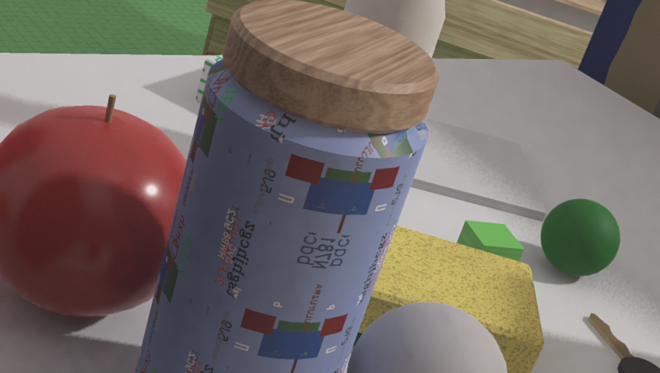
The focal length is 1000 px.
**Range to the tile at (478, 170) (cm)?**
59.1 centimeters

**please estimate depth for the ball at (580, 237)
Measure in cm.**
49.6 centimeters

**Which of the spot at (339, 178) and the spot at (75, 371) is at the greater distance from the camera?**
the spot at (75, 371)

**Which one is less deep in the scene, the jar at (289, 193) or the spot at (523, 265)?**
the jar at (289, 193)

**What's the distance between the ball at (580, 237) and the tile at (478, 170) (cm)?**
10.8 centimeters

